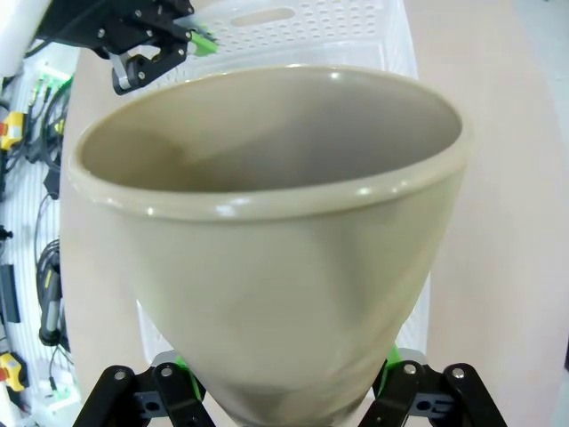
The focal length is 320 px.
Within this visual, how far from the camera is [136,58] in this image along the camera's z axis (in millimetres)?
175

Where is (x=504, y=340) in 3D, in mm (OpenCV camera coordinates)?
(195, 102, 232)

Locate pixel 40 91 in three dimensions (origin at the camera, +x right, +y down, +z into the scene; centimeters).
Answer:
(-53.4, -29.4, 50.8)

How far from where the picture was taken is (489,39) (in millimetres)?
237

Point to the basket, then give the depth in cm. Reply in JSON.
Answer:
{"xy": [338, 23], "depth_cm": 22.4}

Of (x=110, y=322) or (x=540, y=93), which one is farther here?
(x=110, y=322)

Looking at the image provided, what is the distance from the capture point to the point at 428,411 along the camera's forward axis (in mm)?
85

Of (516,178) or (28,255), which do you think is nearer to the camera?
(516,178)

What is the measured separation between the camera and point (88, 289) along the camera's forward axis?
0.34 meters

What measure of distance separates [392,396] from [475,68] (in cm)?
29.4

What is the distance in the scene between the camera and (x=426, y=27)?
0.830 ft

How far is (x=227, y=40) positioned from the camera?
242 mm

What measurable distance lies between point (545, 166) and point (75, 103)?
56.2 centimetres

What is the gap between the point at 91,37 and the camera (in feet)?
0.47

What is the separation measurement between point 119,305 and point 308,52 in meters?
0.33

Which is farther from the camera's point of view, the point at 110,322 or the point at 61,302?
the point at 61,302

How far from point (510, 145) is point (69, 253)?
505 millimetres

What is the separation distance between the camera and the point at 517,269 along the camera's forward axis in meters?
0.23
